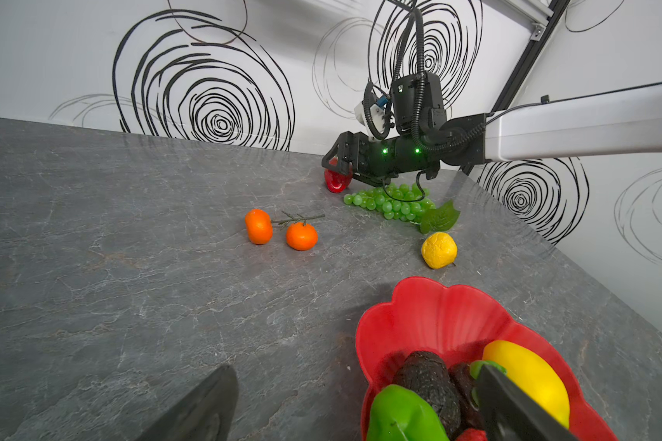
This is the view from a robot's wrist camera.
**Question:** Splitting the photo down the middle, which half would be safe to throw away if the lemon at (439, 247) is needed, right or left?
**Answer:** left

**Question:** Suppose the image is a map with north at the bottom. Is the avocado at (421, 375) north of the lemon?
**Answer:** yes

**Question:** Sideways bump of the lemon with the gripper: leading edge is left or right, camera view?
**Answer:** right

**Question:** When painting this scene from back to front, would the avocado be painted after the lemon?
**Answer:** yes

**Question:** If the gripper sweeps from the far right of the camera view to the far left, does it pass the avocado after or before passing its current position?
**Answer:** before

